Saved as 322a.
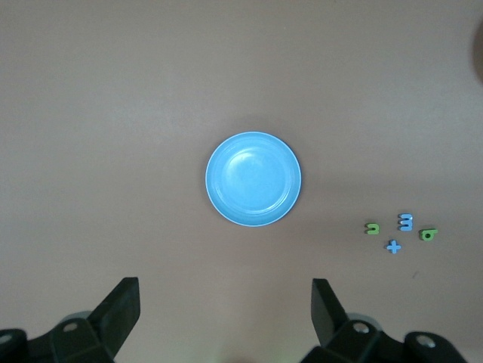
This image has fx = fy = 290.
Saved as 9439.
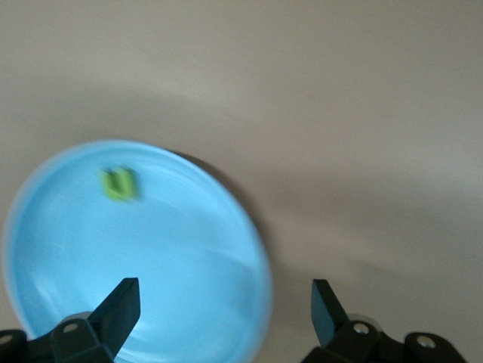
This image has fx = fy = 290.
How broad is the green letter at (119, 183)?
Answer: 2.5 centimeters
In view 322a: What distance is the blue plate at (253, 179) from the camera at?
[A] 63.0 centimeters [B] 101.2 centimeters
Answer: A
